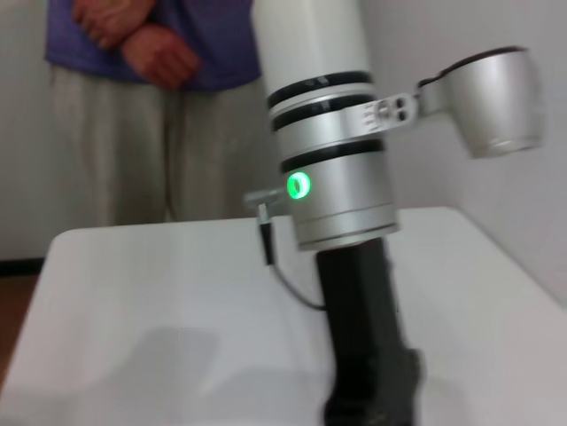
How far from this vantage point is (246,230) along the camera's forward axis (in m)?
0.719

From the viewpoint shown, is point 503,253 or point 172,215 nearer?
point 503,253

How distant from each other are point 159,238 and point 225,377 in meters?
0.260

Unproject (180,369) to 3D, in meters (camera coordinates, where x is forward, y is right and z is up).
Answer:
(0.487, -0.099, -0.140)

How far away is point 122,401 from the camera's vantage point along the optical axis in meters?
0.452

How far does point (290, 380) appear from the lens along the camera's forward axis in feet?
1.584

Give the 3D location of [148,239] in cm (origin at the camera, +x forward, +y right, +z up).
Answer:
(68.4, -18.0, -3.2)

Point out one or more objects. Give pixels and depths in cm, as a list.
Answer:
- person [143, 89]: 90.7 cm

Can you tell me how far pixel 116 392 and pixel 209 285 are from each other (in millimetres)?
170

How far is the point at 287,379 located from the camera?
19.05 inches

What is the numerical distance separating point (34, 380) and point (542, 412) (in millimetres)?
439

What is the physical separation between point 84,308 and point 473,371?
38.9 cm

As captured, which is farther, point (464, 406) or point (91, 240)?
point (91, 240)

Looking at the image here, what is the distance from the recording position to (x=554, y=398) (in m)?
0.481

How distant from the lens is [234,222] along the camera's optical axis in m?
0.738

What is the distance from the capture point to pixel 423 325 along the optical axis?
56.1 cm

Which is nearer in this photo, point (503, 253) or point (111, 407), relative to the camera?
point (111, 407)

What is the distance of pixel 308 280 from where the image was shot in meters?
0.623
